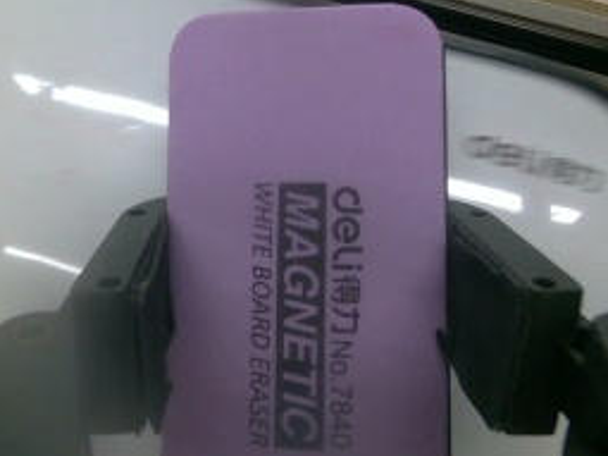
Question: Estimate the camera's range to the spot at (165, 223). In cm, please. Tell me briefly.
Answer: Seen from the camera, the spot at (165, 223) lies at a depth of 8.5 cm.

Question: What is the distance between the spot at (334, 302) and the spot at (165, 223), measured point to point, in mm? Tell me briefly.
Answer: The Euclidean distance from the spot at (334, 302) to the spot at (165, 223) measures 31 mm.

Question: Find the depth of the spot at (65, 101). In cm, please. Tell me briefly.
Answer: From the viewpoint of this photo, the spot at (65, 101) is 11.9 cm away.

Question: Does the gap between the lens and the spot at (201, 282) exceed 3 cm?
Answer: Yep.

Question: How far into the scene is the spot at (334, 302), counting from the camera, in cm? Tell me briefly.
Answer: The camera sees the spot at (334, 302) at a depth of 8.5 cm.

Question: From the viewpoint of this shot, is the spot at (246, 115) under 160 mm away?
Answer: Yep.

